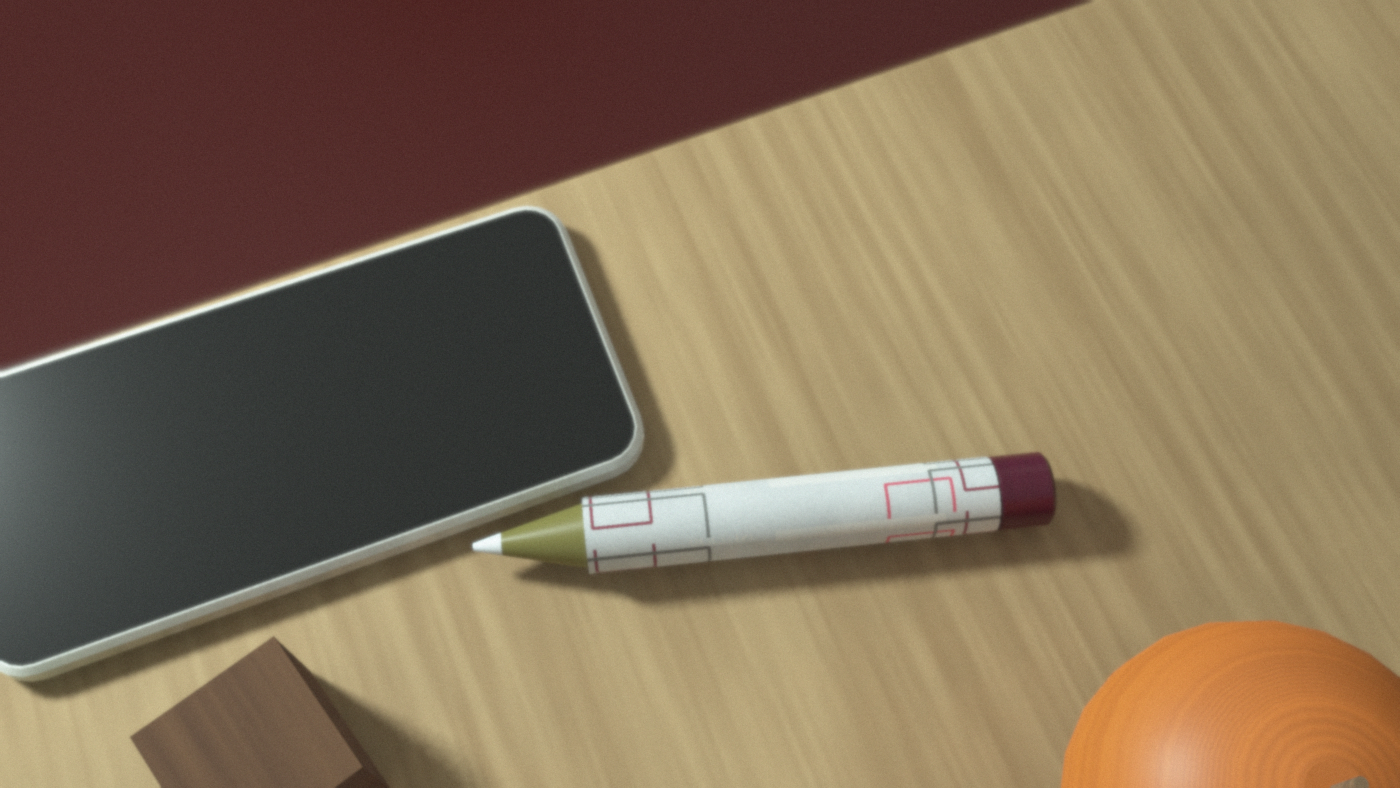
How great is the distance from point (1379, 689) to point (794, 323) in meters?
0.157

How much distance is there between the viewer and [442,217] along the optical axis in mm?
1328

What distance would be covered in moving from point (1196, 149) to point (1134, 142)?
16mm

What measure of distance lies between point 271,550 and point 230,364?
0.048m

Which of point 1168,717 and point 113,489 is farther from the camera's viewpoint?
point 113,489

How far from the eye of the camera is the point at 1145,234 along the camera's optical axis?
0.375m

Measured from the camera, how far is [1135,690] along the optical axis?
0.277 m

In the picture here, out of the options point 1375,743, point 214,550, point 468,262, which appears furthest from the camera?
point 468,262

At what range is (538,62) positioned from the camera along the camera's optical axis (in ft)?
4.580

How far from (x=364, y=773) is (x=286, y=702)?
2.1 cm

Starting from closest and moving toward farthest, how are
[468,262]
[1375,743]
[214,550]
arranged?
[1375,743] < [214,550] < [468,262]

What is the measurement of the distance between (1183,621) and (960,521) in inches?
2.26

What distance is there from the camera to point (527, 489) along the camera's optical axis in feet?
1.105

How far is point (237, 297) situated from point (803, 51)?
3.653ft

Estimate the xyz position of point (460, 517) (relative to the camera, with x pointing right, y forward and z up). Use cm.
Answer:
(-5.5, 33.4, -2.8)

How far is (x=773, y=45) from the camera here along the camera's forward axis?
4.619ft

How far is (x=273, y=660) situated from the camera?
0.295 m

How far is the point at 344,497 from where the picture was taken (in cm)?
33.5

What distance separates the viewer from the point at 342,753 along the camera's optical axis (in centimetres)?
28.8

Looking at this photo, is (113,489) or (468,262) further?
(468,262)

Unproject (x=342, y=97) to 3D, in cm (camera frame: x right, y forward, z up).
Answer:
(-33.7, 137.7, 28.0)

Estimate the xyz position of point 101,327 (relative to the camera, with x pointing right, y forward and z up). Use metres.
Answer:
(-0.524, 1.280, 0.058)
